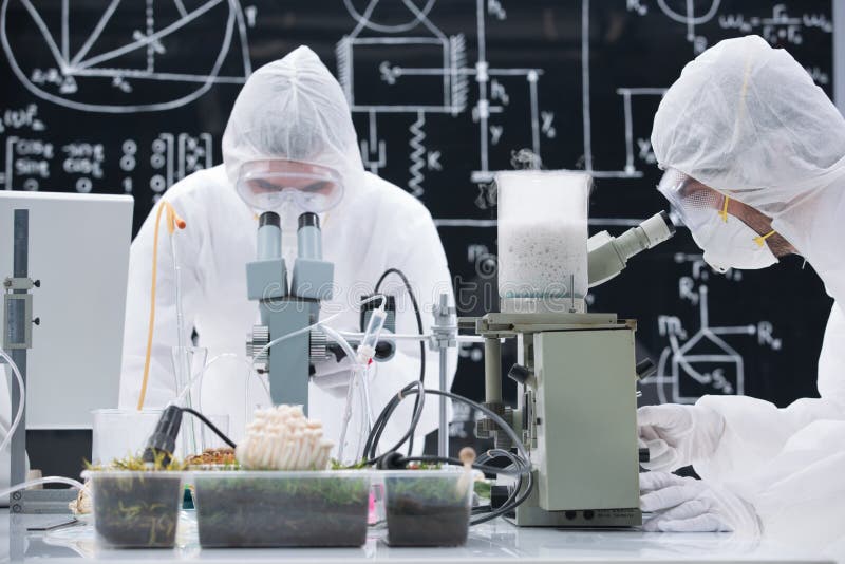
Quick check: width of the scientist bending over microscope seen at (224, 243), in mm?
Roughly 498 mm.
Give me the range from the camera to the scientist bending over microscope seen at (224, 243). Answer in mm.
Roughly 2248 mm.
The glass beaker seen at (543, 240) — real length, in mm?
Roughly 145 mm.
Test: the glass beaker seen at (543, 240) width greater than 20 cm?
Nope.
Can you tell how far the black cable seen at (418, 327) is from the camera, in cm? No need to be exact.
Roughly 182 cm.
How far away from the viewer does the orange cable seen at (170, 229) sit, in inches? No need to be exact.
Roughly 73 in.
